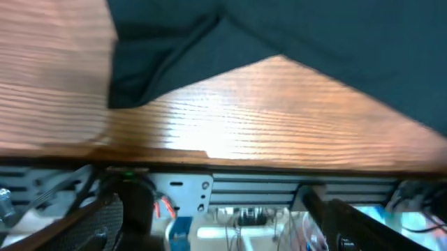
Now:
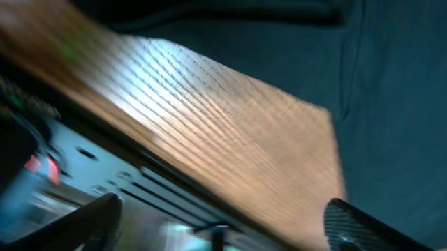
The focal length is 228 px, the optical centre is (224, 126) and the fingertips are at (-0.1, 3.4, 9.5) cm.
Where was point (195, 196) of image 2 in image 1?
[265, 174]
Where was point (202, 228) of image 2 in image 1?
[292, 201]
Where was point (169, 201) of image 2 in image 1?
[250, 191]
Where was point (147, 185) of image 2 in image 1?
[224, 186]
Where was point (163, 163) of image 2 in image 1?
[225, 167]
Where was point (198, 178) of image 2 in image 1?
[255, 162]
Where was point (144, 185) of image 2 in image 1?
[222, 188]
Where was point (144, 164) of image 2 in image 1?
[214, 172]
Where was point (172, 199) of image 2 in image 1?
[249, 187]
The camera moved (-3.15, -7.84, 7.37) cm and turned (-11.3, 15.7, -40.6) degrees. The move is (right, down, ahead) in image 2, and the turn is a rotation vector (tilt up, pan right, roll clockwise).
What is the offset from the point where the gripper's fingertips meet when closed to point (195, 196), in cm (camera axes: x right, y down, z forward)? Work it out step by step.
Match in image 1: (265, 174)
Lens distortion: small
Without the rotation = (265, 174) rotated by (11.3, -15.7, 40.6) degrees = (182, 125)
Shift in y = 125 - 196 = -71 px
Pixels from centre = 125 - 126 = -1 px
Depth = (focal length * move down - pixels from centre * move ahead) / shift = (228 * (-7.84) - (-1) * 7.37) / (-71) = (-1787.52 - (-7.37)) / (-71) = -1780.15 / (-71) = 25.1 cm
Right of the camera = (x - centre x) * depth / focal length = (195 - 224) * 25.1 / 228 = -3.2 cm
Down from the camera = (y - centre y) * depth / focal length = (196 - 126) * 25.1 / 228 = 7.7 cm
Offset = (right, down, depth) - fingertips = (-3.2, 7.7, 25.1) - (-0.1, 3.4, 9.5) = (-3.1, 4.3, 15.6) cm
Would the fingertips close on that exact spot? no
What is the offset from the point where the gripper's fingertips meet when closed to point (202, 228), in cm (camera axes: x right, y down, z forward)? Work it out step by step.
Match in image 1: (292, 201)
Lens distortion: small
Without the rotation = (292, 201) rotated by (11.3, -15.7, 40.6) degrees = (185, 160)
Shift in y = 160 - 228 = -68 px
Pixels from centre = 160 - 126 = 34 px
Depth = (focal length * move down - pixels from centre * move ahead) / shift = (228 * (-7.84) - 34 * 7.37) / (-68) = (-1787.52 - 250.58) / (-68) = -2038.1 / (-68) = 30.0 cm
Right of the camera ≈ -2.9 cm
Down from the camera ≈ 13.6 cm
Offset = (right, down, depth) - fingertips = (-2.9, 13.6, 30.0) - (-0.1, 3.4, 9.5) = (-2.8, 10.2, 20.5) cm
Would the fingertips close on that exact spot? no
